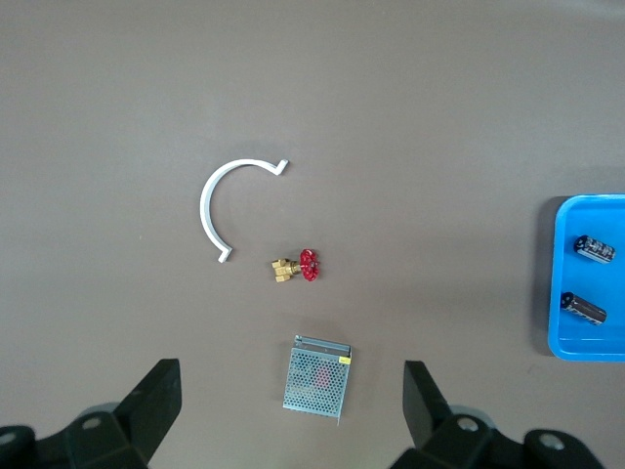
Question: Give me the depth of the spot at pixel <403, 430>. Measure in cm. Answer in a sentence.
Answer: The z-distance from the camera to the spot at pixel <403, 430> is 66.6 centimetres.

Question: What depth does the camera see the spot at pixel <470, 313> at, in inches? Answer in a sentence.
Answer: From the viewpoint of this photo, the spot at pixel <470, 313> is 24.9 inches away.

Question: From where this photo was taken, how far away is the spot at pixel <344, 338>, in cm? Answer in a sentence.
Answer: From the viewpoint of this photo, the spot at pixel <344, 338> is 65.4 centimetres away.

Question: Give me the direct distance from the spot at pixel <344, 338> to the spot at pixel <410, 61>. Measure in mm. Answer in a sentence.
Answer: A string stretched from the spot at pixel <344, 338> to the spot at pixel <410, 61> would measure 466 millimetres.

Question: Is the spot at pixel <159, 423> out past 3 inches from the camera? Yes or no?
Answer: yes

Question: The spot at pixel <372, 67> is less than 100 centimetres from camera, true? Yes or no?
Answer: yes

